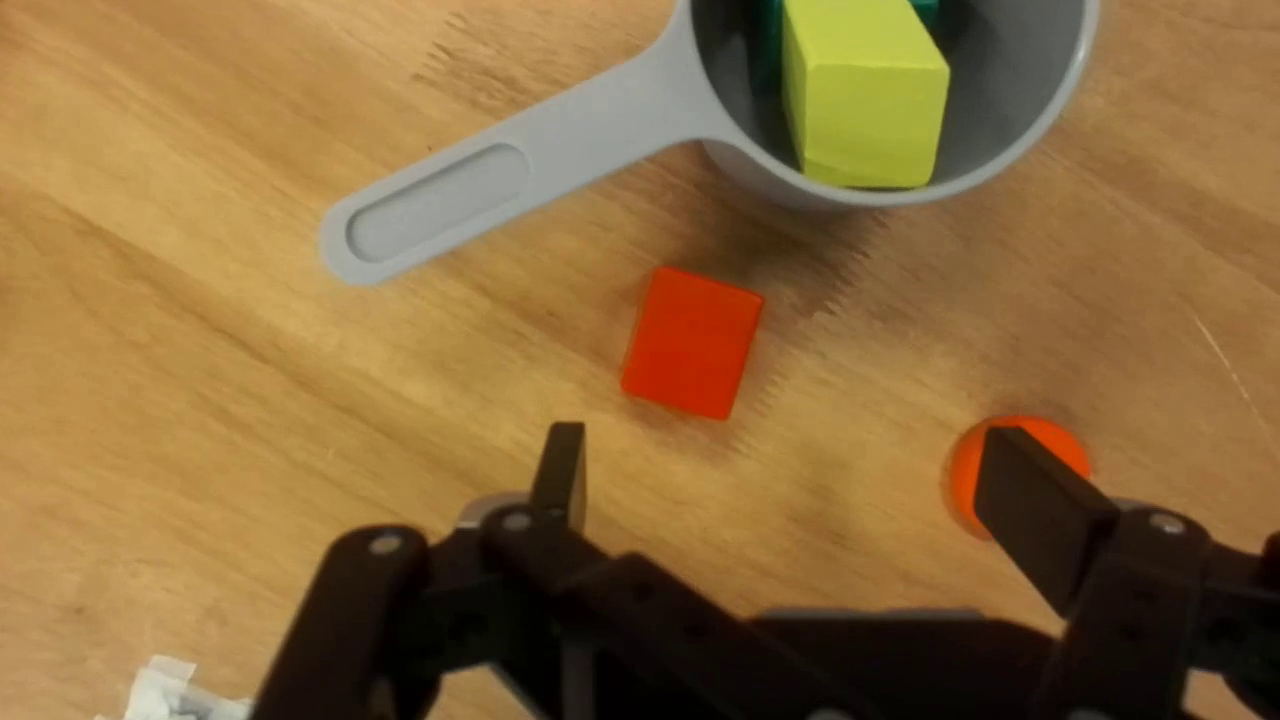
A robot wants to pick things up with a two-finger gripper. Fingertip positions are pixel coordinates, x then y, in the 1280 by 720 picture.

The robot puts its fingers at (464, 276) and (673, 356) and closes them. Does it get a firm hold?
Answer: No

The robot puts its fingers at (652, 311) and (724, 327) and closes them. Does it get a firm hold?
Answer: No

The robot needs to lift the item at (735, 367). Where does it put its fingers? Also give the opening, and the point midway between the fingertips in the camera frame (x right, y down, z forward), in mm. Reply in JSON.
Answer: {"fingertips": [[594, 314], [769, 362]], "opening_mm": 50, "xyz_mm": [11, -7, 202]}

